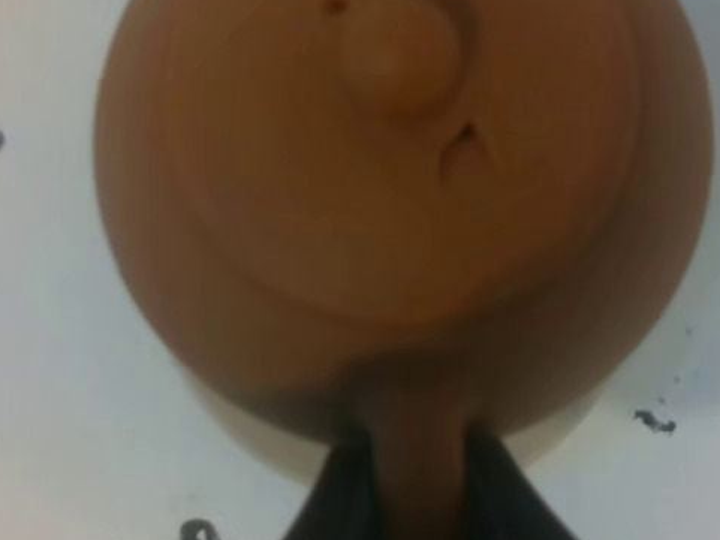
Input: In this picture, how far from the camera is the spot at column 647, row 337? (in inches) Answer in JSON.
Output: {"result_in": 8.2}
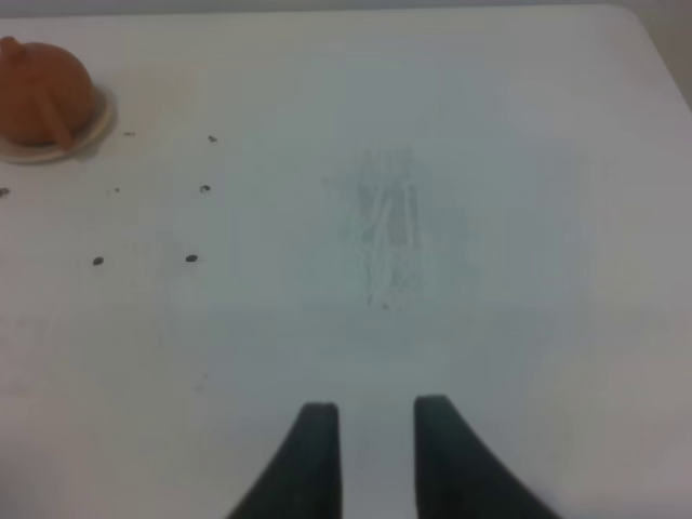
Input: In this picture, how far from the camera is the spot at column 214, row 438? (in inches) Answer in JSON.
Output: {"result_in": 15.0}
